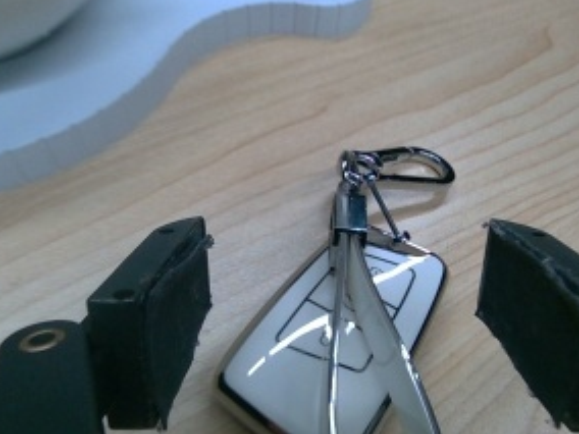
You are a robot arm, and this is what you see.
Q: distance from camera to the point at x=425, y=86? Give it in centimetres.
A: 19.0 cm.
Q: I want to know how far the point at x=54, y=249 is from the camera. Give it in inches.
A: 5.3 in or so.
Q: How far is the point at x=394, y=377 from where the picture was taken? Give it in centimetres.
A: 10.3 cm or so.
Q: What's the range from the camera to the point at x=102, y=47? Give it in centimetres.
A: Close to 16.5 cm.
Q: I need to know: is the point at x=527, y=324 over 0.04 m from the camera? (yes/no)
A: Yes.
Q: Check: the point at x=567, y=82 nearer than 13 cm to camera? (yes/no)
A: No.
